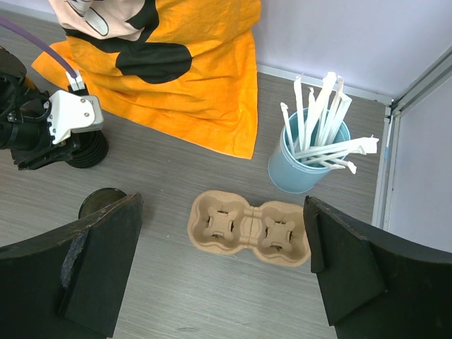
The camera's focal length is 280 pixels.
Fingertips to the brown cup carrier seen at (224, 225): how far? -> 37.4 cm
